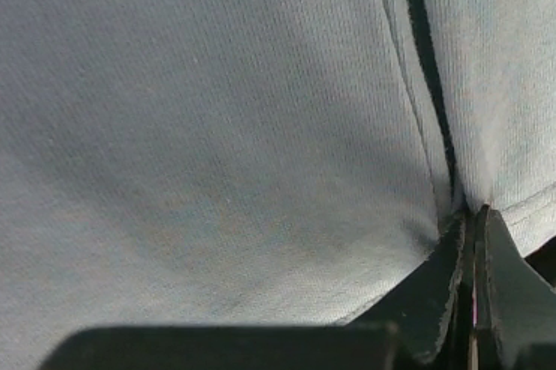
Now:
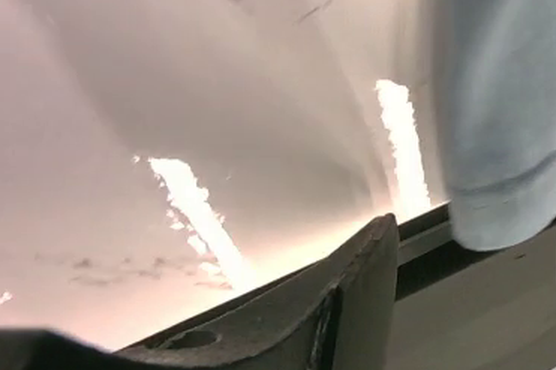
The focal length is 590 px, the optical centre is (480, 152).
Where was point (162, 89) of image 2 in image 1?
out of view
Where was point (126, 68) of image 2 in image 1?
out of view
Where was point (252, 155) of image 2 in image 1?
out of view
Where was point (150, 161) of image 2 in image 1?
out of view
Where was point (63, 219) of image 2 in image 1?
out of view
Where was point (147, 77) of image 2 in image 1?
out of view
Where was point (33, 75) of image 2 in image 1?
out of view
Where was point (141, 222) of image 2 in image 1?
out of view
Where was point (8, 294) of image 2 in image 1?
out of view
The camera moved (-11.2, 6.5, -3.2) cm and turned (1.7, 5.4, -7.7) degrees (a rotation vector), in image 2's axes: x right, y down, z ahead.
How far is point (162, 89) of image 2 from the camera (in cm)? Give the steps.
In image 1: out of view, so can't triangulate
Estimated depth: about 10.7 cm
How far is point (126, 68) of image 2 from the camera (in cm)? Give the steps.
In image 1: out of view, so can't triangulate
Estimated depth: about 10.2 cm
